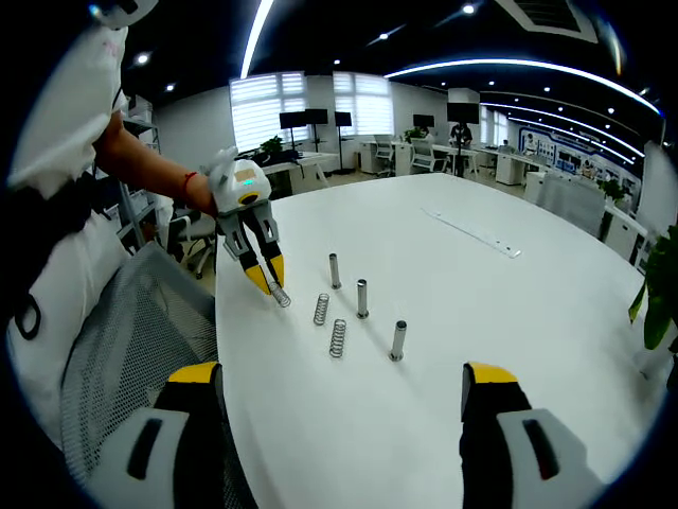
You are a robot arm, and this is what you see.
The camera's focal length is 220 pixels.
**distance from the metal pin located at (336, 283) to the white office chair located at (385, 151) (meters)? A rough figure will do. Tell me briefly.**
4.56 meters

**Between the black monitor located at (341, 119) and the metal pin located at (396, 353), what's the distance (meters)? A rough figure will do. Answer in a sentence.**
I get 5.18 meters.

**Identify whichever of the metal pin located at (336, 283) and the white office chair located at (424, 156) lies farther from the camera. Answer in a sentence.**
The white office chair sits farther back.

